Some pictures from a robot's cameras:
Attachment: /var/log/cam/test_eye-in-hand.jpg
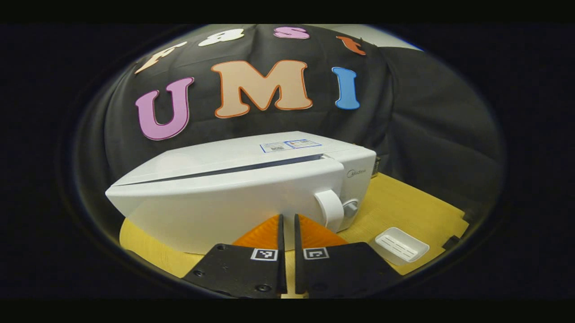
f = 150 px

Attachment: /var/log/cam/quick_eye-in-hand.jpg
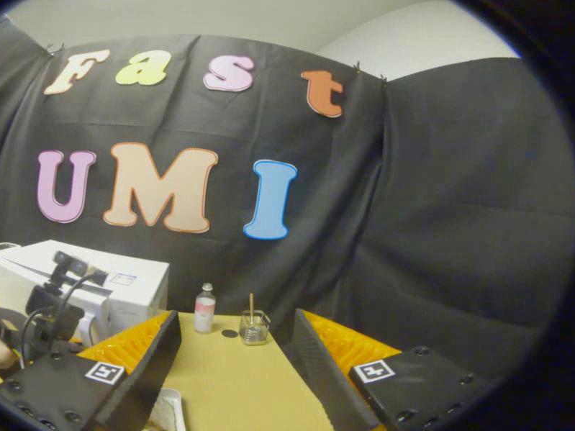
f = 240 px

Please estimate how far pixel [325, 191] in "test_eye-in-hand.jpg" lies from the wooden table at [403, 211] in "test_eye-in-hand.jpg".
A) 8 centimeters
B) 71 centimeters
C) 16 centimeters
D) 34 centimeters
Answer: D) 34 centimeters
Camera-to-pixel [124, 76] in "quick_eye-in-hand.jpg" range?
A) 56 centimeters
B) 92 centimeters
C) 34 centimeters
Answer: A) 56 centimeters
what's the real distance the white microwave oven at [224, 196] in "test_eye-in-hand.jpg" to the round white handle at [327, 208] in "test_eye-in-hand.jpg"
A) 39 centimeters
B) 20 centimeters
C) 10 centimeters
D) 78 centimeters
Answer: C) 10 centimeters
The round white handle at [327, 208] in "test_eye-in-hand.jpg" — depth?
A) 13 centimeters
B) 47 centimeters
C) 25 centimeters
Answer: A) 13 centimeters
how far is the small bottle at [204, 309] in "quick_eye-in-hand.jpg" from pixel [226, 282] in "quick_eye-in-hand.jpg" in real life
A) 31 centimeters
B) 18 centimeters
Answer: B) 18 centimeters
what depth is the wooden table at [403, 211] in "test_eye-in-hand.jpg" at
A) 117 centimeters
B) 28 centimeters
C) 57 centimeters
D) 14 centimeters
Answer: B) 28 centimeters
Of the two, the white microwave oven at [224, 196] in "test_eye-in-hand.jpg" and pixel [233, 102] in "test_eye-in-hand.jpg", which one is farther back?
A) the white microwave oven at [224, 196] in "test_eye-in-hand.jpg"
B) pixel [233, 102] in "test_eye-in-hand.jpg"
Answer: B) pixel [233, 102] in "test_eye-in-hand.jpg"
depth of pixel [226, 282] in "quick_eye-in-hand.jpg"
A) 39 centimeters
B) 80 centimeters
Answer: B) 80 centimeters
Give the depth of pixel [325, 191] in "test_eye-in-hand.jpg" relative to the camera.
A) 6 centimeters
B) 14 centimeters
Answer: B) 14 centimeters
